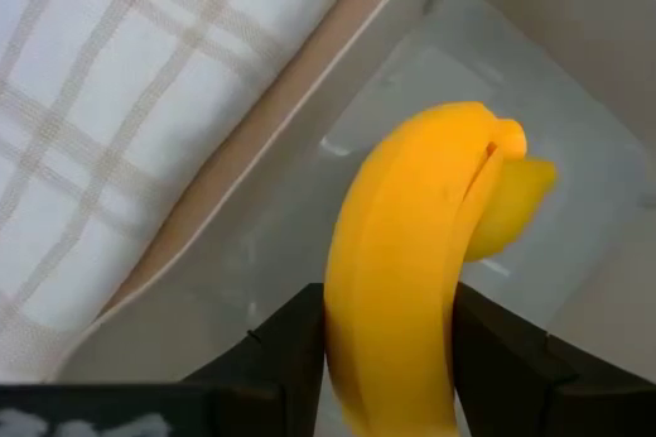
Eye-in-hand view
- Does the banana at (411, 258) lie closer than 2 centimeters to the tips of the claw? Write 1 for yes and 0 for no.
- 0
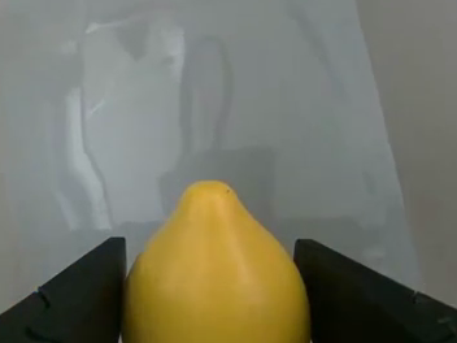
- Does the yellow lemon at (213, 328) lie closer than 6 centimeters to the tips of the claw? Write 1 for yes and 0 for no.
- 1
